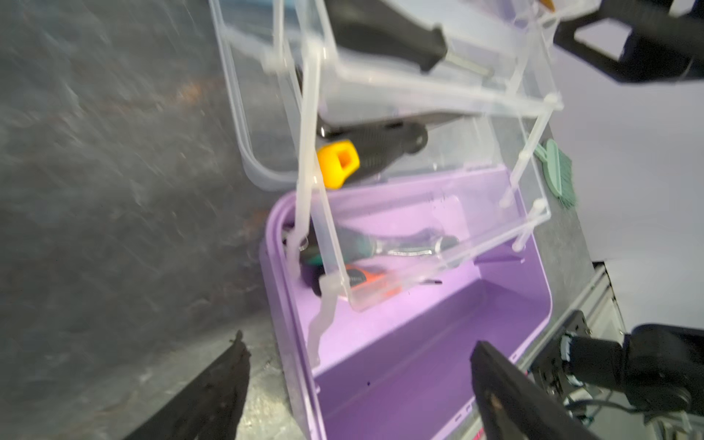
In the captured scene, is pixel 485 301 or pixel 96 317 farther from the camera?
pixel 485 301

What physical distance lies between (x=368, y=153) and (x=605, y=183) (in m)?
0.68

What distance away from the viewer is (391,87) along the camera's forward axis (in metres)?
0.11

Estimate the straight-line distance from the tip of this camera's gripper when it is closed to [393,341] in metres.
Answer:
0.15

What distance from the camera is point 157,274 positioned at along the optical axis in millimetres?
152

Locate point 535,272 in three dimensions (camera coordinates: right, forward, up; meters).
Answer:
(0.184, 0.249, -0.052)

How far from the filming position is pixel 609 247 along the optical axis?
22.20 inches

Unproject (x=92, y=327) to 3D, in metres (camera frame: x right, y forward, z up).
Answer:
(-0.142, 0.133, -0.056)

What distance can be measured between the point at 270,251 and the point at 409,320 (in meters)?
0.18

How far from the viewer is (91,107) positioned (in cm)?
15.0

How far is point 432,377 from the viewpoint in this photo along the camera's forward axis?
0.686 ft

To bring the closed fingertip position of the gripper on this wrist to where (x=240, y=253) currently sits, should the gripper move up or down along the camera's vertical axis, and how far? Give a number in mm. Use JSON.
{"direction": "up", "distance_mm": 26}

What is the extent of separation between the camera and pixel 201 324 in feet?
0.52

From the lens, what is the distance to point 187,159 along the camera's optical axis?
17.2 cm

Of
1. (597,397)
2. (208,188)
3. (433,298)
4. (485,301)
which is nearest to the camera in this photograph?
(208,188)

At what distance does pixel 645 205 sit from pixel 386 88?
70.5cm

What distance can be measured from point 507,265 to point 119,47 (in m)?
0.38

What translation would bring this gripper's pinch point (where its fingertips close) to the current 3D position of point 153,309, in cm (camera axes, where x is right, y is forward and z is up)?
(-12.0, 5.2, -0.2)

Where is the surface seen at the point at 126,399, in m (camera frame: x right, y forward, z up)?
(-0.124, 0.135, -0.094)

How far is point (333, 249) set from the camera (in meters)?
0.11

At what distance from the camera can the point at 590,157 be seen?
544mm

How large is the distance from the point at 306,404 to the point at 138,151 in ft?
0.57

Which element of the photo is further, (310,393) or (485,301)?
(485,301)

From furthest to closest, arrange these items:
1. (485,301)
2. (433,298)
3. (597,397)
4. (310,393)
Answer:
(597,397) → (485,301) → (433,298) → (310,393)

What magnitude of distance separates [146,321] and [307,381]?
10.5 cm

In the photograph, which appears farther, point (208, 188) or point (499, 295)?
point (499, 295)

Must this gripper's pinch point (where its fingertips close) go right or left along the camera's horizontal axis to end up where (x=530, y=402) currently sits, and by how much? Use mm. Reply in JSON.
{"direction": "right", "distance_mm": 47}
